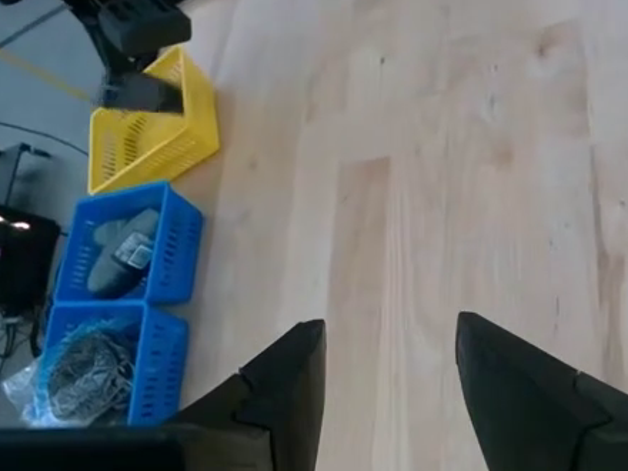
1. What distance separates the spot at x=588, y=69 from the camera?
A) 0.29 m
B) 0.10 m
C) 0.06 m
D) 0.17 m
A)
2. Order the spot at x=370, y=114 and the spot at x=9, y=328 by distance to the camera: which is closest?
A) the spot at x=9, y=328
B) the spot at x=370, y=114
B)
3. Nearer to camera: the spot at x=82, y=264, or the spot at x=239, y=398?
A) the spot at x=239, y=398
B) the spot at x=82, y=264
A)
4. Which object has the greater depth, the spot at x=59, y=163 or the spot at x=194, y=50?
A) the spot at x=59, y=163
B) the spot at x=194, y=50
A)
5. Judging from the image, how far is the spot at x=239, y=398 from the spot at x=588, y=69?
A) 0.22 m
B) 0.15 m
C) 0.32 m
C)
